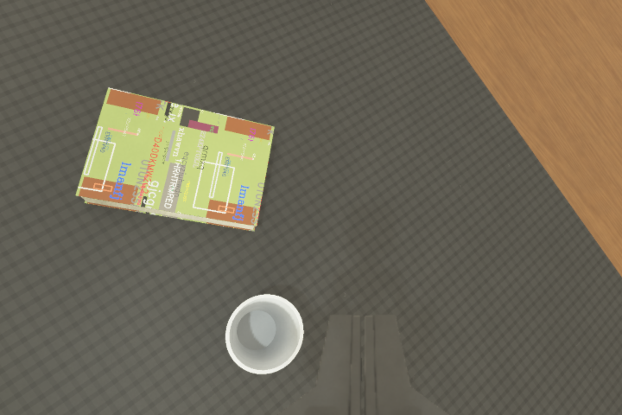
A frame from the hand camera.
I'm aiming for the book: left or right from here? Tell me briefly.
For the book, it's left.
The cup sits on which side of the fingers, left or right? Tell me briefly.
I'm going with left.
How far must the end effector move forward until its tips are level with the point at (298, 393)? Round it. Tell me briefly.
8in from the fingertips.
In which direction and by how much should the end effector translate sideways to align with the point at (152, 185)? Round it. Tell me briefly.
From here, 8in left.
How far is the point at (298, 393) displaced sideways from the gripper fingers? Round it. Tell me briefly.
Estimate: 3in left.
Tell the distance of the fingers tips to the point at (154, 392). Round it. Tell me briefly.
16in, roughly.
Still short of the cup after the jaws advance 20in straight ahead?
No.
